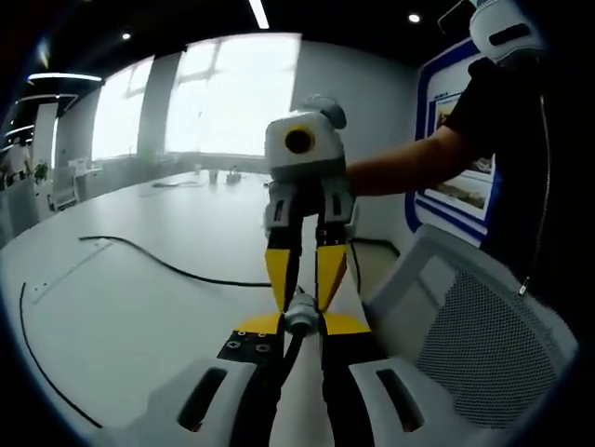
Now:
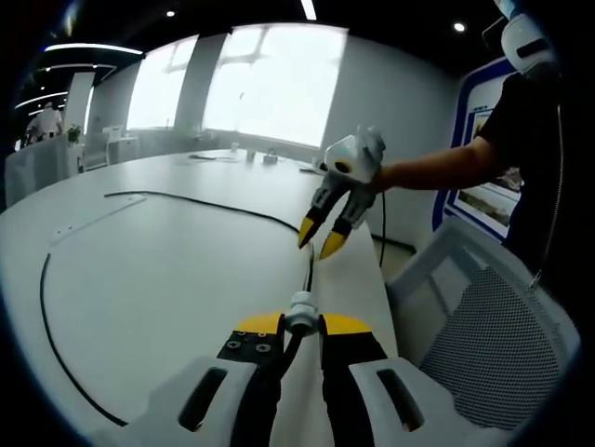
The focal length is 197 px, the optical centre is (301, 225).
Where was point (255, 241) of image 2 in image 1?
[225, 277]
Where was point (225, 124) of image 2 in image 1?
[187, 145]
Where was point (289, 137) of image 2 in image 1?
[251, 151]
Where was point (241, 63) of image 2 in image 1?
[197, 81]
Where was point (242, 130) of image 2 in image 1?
[203, 150]
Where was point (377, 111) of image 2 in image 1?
hidden
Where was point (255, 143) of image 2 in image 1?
[218, 162]
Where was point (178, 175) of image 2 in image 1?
[145, 208]
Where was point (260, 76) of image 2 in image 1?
[217, 92]
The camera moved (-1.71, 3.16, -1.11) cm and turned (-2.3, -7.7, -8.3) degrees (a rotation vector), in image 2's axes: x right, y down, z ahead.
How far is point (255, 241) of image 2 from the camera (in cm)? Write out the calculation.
Same point in image 1: (225, 277)
Lens distortion: too large to triangulate
Estimated depth ≈ 34.9 cm
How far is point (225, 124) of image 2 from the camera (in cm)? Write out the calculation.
Same point in image 1: (187, 145)
Lens distortion: too large to triangulate
Estimated depth ≈ 235.4 cm
